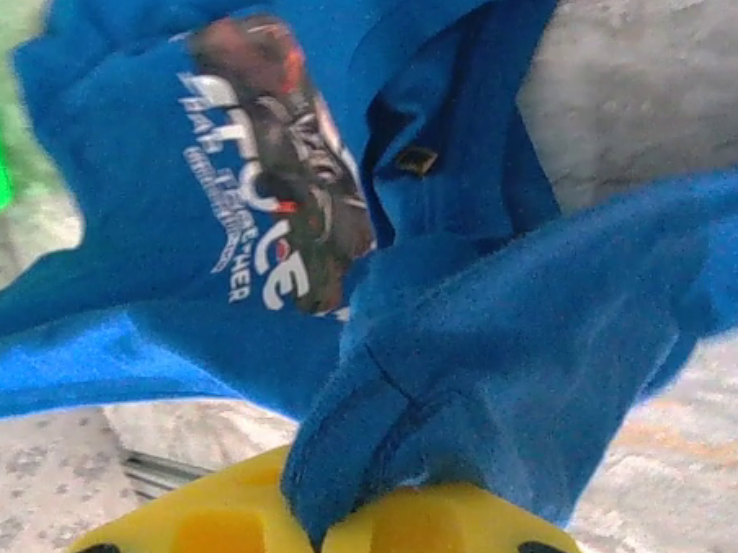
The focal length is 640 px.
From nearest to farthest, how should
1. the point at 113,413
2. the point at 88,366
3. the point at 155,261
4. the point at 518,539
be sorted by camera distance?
1. the point at 518,539
2. the point at 88,366
3. the point at 155,261
4. the point at 113,413

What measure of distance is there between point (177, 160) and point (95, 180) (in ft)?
0.299

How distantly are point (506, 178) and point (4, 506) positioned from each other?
0.781 m

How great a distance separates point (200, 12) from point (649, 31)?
0.214 m

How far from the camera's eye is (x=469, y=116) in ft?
0.753

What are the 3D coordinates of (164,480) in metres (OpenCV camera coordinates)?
(-0.247, 0.246, 0.764)

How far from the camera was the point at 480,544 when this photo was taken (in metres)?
0.067

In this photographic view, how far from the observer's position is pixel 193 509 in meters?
0.072

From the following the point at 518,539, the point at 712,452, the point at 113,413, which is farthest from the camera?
the point at 113,413

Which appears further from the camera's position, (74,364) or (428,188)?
(74,364)

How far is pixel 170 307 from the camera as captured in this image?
30.0 centimetres

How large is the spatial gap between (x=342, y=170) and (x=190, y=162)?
0.112m

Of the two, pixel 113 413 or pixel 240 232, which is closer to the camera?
pixel 240 232

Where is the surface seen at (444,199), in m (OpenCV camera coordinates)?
(0.026, -0.027, 0.228)

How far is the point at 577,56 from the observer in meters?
0.225

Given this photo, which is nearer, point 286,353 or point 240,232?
point 286,353

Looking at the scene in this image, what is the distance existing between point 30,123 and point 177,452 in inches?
15.27

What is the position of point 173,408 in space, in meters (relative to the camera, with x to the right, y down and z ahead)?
(-0.196, 0.132, 0.634)

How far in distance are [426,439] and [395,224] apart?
15.3 cm

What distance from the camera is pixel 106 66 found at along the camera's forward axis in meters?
0.374

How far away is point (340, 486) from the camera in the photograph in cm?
7.6

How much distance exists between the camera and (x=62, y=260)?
392 mm

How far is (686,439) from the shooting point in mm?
277
